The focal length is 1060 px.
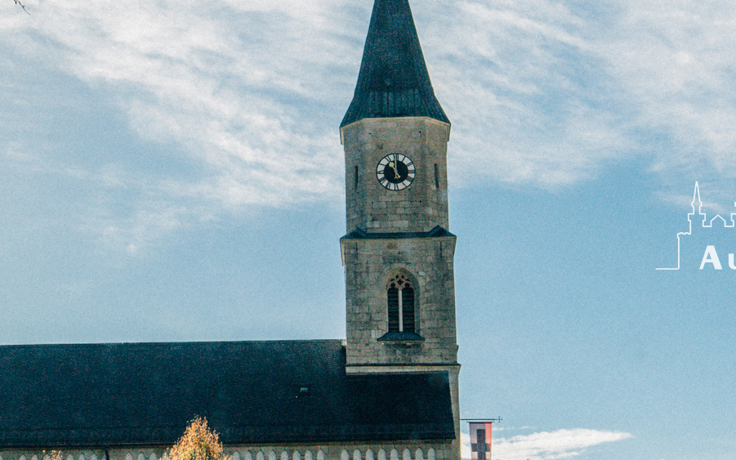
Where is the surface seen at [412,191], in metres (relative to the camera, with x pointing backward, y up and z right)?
(-48.65, 1.69, 1.96)

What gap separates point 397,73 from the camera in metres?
50.7

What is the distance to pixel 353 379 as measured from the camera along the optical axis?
152 feet

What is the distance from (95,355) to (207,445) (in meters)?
12.1

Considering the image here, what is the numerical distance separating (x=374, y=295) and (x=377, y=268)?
1.22m

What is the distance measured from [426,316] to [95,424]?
50.0 ft

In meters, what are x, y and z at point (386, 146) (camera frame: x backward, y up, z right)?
(-49.24, 3.77, 0.82)

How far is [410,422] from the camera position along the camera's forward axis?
4373 centimetres

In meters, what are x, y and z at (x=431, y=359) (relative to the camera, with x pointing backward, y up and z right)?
(-46.65, -5.73, 2.78)

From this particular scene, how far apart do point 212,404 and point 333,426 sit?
579 centimetres

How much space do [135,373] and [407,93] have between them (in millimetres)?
18125

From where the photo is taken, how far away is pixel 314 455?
143 ft

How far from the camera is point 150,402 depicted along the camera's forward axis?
151 ft

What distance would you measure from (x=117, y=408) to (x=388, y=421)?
474 inches

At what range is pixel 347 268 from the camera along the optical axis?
47518 mm

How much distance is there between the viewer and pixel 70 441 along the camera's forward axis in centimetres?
4386

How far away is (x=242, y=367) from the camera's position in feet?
158

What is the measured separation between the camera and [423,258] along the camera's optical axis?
4764cm
